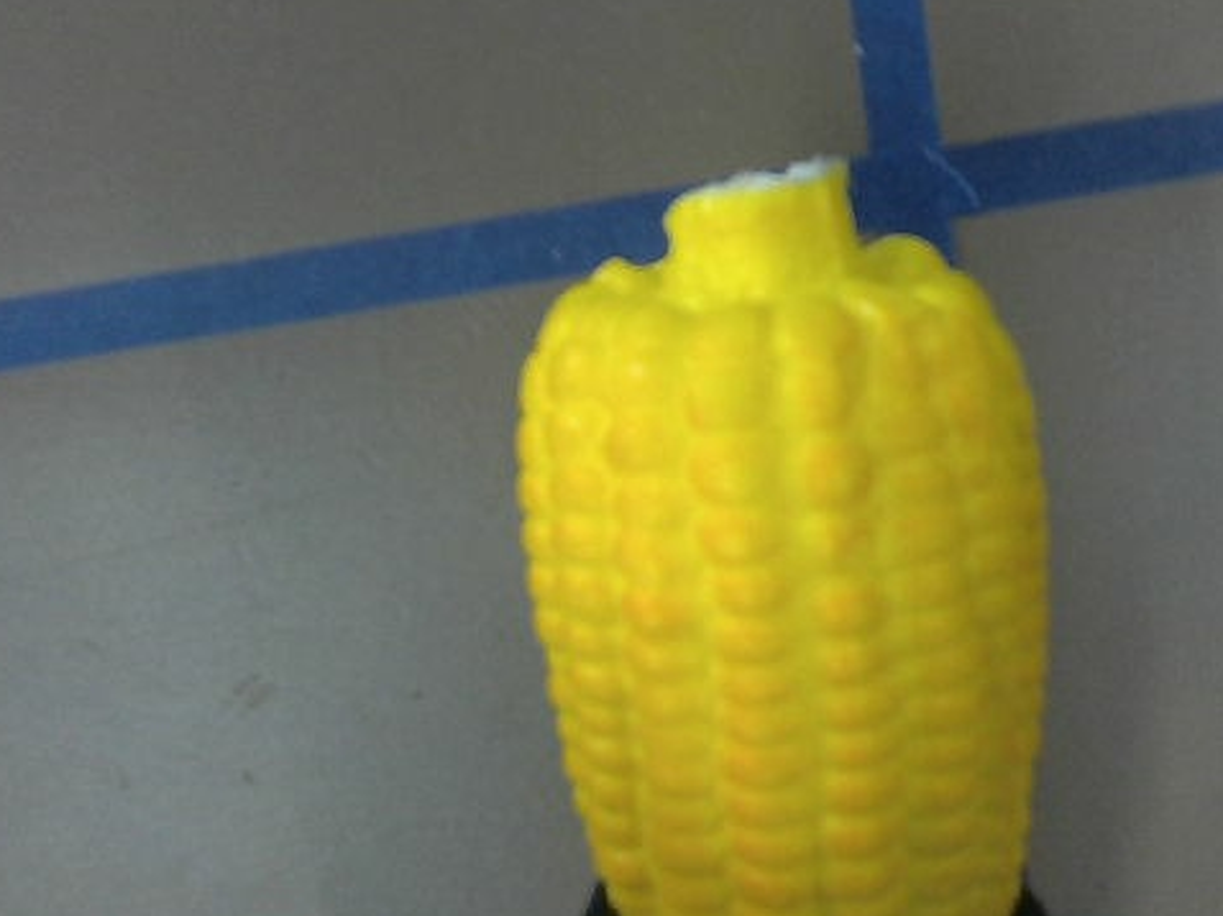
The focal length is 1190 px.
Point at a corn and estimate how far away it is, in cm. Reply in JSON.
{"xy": [786, 495], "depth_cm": 10.4}
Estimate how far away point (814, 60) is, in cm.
16.6
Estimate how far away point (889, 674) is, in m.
0.108
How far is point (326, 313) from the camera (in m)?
0.172
